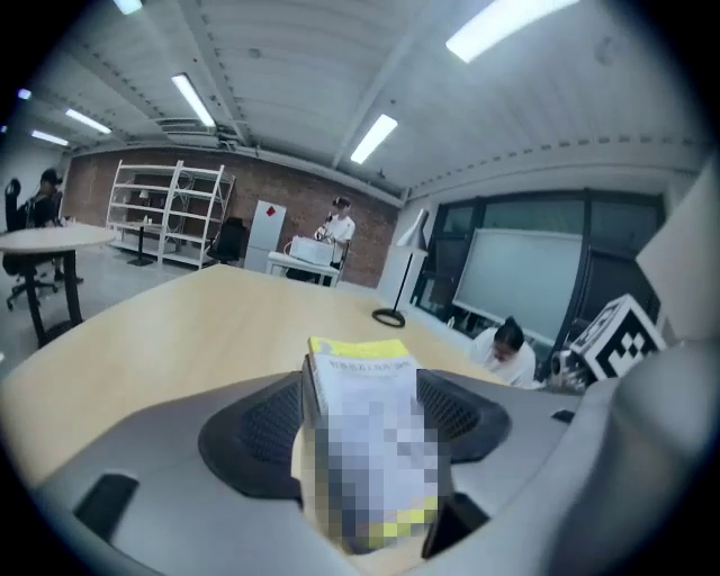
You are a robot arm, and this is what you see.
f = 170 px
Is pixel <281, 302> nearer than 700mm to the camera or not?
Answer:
Yes
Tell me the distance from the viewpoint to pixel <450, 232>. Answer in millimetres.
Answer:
2846
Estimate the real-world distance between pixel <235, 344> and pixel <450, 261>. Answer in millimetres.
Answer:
3193
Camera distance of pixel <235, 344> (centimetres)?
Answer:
26.8
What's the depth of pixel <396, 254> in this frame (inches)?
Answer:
149.4
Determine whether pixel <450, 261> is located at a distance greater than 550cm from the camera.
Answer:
No
